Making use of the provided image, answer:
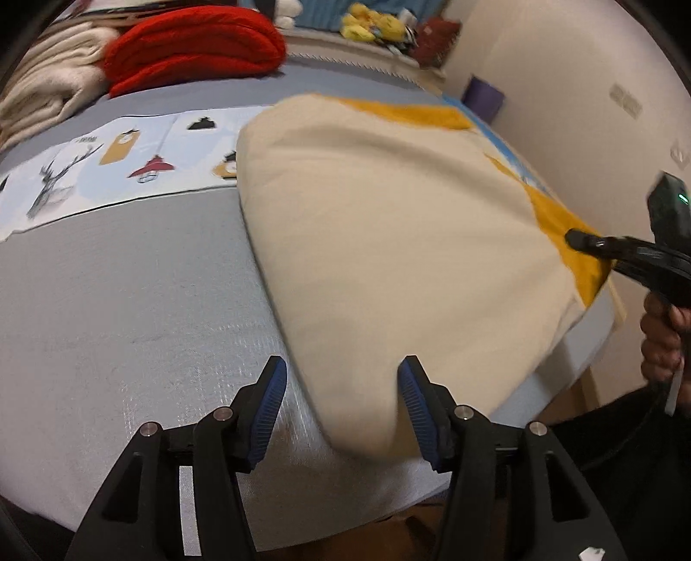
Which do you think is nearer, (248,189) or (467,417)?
(467,417)

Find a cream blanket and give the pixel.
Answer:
[47, 86]

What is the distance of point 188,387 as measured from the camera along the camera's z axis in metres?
0.17

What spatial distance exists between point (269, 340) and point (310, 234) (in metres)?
0.09

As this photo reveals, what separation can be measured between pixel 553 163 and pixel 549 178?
0.08m

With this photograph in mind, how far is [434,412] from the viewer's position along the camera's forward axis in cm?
8.2

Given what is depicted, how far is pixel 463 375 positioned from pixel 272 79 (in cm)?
88.0

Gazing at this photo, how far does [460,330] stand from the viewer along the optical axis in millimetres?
170

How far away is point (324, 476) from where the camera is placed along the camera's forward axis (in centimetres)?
17.1

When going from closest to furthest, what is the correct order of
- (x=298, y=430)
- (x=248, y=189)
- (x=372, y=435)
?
(x=372, y=435) < (x=298, y=430) < (x=248, y=189)

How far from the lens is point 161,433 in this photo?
6.3cm

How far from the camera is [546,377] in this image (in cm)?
28.8

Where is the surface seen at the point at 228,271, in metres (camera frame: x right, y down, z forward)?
(-0.105, -0.019, 0.226)

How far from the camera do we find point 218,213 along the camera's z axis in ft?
0.87

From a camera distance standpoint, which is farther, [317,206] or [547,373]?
[547,373]

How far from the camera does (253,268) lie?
0.23 meters

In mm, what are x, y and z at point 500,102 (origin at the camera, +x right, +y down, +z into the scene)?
(837, -1015, 972)

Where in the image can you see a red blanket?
(194,51)

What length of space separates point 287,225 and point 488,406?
0.20 m

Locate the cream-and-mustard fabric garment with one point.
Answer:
[388, 241]

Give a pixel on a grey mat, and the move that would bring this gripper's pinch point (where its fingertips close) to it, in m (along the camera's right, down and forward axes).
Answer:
(130, 302), offset (-0.194, -0.026, 0.055)

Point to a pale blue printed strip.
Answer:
(108,164)
